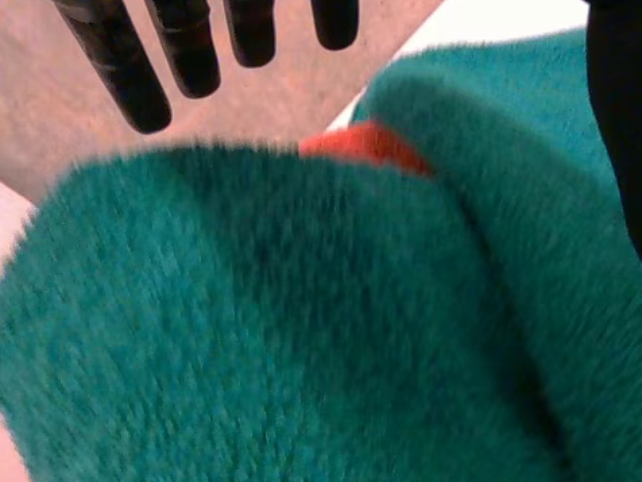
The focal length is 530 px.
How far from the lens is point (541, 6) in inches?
15.75

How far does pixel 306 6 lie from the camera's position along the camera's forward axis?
0.563 metres

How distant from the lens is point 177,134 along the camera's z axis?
577mm

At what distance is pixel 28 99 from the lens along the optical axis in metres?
0.533

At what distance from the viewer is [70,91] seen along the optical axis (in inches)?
21.25

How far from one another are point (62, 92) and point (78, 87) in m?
0.016

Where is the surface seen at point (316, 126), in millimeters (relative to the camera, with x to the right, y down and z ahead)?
(-5, -131, 609)

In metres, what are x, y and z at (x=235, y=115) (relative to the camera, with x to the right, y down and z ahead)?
(-0.093, -0.137, 0.585)

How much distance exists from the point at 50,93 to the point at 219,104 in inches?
6.43

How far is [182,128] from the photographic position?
57.7 centimetres

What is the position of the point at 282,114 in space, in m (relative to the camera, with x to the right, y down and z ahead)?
(-0.042, -0.142, 0.596)

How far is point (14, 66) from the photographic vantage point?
20.51 inches

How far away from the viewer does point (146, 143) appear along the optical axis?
1.879 feet

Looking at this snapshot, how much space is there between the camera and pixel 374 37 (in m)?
0.592
